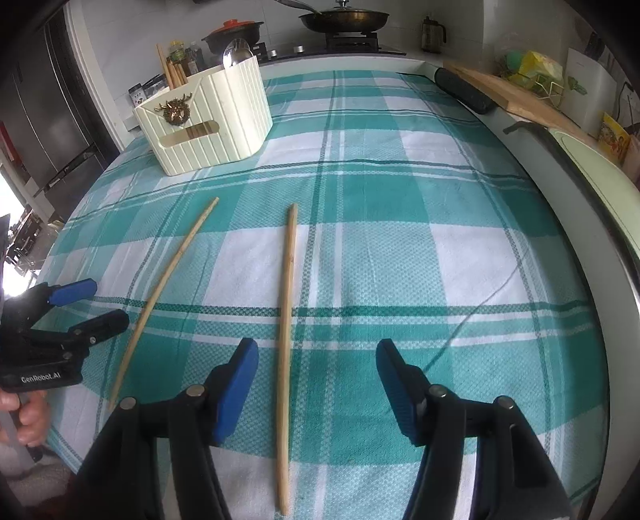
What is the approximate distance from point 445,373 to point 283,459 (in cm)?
10.8

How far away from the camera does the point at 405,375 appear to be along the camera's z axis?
8.4cm

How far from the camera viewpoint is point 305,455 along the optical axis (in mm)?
112

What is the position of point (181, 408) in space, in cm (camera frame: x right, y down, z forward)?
(-4.4, 4.3, 6.3)

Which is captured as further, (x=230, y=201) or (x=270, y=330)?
(x=230, y=201)

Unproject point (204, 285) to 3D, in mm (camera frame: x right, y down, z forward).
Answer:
(-90, 7, 184)

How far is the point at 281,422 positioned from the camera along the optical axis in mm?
124

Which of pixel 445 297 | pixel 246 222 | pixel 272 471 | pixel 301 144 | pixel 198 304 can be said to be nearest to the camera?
pixel 272 471

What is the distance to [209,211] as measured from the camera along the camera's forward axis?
0.233 m

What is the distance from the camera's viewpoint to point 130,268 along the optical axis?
0.208 meters

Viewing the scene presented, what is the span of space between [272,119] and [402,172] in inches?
9.98

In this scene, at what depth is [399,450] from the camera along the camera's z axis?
0.107 m

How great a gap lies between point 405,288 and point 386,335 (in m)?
0.037

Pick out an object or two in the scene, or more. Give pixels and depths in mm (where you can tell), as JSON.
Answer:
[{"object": "metal spoon", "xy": [235, 54]}, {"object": "wooden board", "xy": [511, 97]}, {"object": "cream utensil holder", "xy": [209, 123], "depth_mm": 230}, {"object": "loose thread", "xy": [469, 315]}, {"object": "black roll", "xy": [464, 93], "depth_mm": 292}, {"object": "pan", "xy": [344, 18]}]

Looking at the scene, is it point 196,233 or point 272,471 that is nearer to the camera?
point 272,471

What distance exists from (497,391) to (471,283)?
3.13 inches

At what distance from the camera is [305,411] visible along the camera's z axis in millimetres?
127

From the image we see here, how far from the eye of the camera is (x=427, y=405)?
69mm
